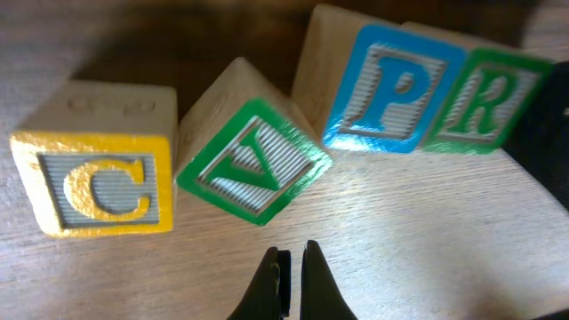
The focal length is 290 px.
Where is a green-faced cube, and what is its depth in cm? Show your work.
Location: (499, 83)
Opposite edges: (461, 152), (514, 55)
Apparent size = √((514 − 461)² + (152 − 55)²) = 111 px
Physical size ≈ 3.0 cm
Distance from the camera = focal length × physical size / apparent size = 290 × 3.0 / 111 = 7.8 cm
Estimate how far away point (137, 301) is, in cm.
13.8
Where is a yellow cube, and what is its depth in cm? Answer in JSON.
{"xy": [92, 145], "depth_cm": 6.1}
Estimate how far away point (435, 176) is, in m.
0.138
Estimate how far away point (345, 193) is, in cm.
13.0
